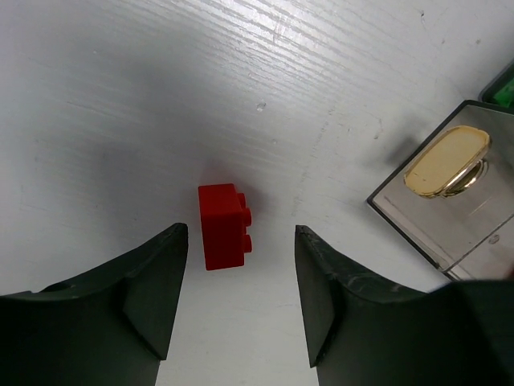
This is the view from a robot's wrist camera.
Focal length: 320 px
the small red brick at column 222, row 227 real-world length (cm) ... 4.3
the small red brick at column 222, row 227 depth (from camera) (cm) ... 14.5
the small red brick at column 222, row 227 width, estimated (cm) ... 2.4
